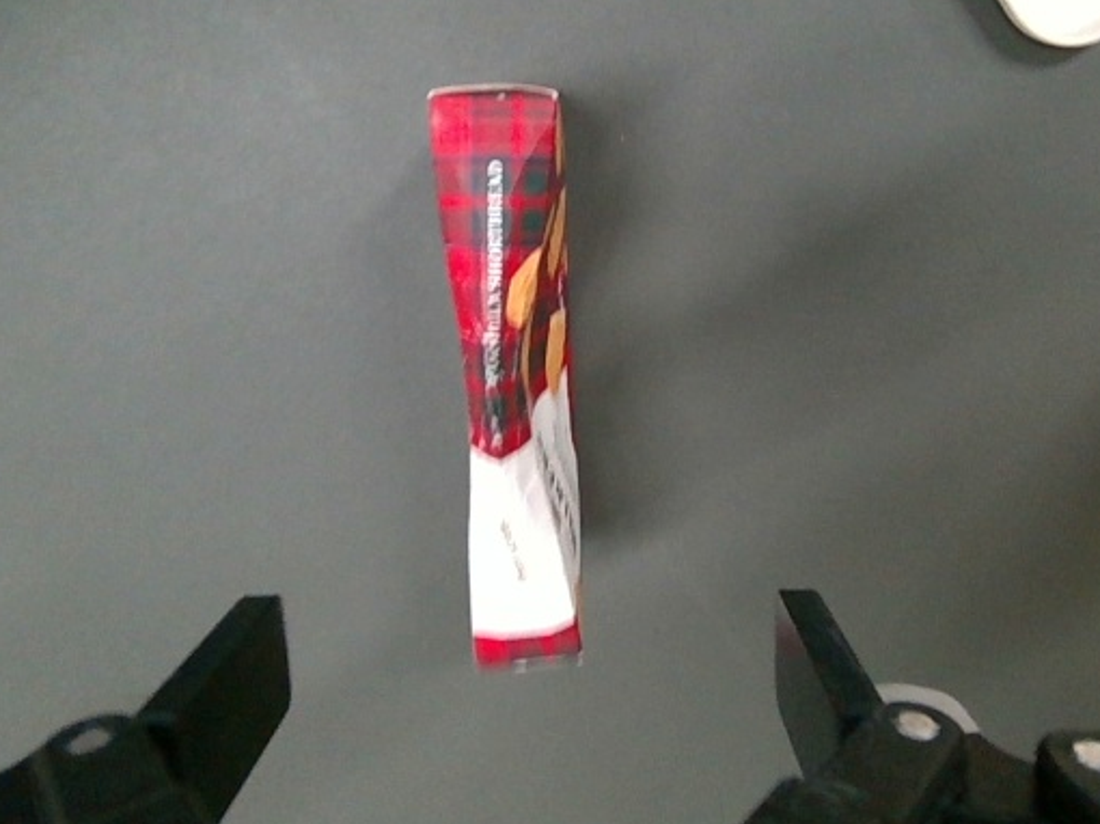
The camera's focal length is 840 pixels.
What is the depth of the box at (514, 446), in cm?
29.7
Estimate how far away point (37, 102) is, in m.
0.349
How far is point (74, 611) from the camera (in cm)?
40.7
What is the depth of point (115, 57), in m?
0.347
